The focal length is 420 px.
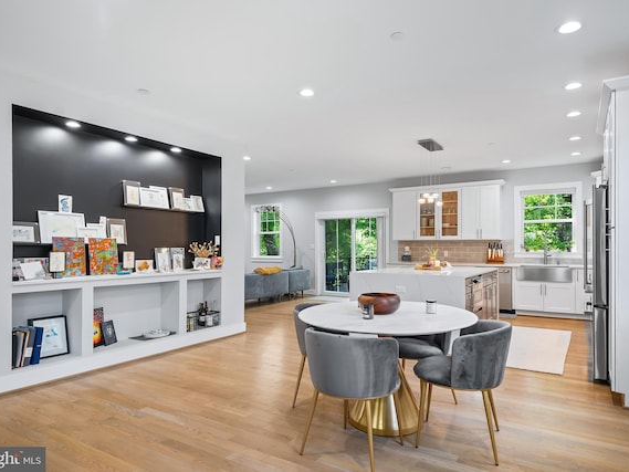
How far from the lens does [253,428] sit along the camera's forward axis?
281 cm

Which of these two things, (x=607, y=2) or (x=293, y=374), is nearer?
(x=607, y=2)

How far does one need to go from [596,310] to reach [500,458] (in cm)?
204

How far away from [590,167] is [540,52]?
199 inches

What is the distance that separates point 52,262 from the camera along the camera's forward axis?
393 centimetres

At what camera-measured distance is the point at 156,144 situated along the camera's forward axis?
4.92 m

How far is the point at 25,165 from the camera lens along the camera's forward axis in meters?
3.95

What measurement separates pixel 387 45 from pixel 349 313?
1.92m

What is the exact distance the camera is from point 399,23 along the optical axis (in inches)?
107

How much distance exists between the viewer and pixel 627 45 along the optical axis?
297 cm

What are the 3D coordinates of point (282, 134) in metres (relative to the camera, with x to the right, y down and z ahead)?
(-0.40, -1.29, 5.38)

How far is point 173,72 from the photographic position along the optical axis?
3.52m

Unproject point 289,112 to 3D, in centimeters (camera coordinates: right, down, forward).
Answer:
(-27, -131, 450)

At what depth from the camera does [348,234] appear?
387 inches

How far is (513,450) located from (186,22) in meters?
3.31

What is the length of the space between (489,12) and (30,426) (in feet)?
13.0

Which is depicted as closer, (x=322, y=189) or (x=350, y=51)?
(x=350, y=51)

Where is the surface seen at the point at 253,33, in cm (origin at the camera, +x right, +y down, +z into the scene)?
(-41, -137, 287)

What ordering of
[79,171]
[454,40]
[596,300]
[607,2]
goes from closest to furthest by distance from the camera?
[607,2]
[454,40]
[596,300]
[79,171]

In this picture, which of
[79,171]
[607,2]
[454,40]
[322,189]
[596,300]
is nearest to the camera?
[607,2]

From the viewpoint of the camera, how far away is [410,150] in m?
6.28

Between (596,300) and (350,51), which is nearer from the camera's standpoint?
(350,51)

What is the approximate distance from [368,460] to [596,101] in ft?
13.0
